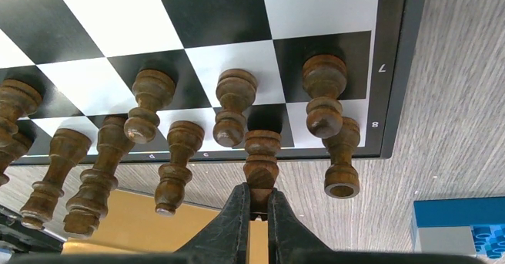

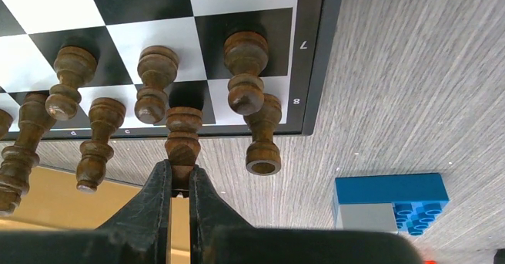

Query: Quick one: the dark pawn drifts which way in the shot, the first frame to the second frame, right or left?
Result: left
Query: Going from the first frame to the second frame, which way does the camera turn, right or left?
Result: right
